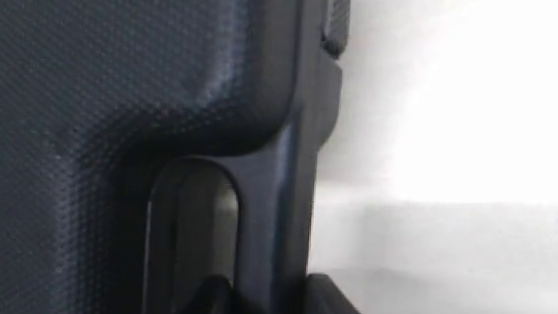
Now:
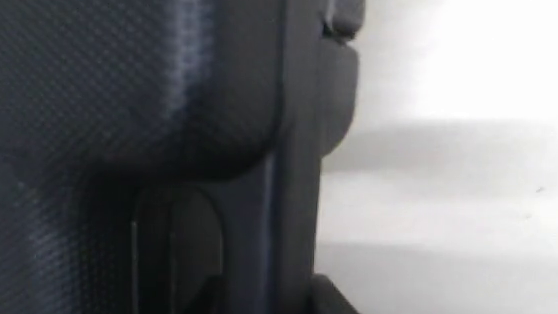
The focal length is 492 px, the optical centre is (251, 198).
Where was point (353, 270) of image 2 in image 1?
[411, 311]
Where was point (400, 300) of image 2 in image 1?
out of view
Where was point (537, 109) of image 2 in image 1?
out of view
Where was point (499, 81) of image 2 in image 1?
out of view
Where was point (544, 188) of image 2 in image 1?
out of view
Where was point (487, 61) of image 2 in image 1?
out of view
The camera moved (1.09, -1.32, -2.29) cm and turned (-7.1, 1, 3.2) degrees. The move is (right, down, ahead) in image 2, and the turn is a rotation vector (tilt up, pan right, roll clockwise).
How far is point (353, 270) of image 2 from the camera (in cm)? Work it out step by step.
In image 1: (411, 311)
Lens distortion: small
With the camera's turn undone = (411, 311) rotated by (7.1, -1, -3.2) degrees = (403, 239)
Disparity in x = 403 - 353 = 50 px
Pixels from centre = 403 - 251 = 152 px
Depth = (focal length · move right - pixels from centre · move ahead) / disparity = (492 · 1.09 - 152 · (-2.29)) / 50 = (536.28 - (-348.08)) / 50 = 884.36 / 50 = 17.7 cm
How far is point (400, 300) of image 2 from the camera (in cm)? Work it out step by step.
In image 1: out of view, so can't triangulate
Estimated depth ≈ 17.4 cm
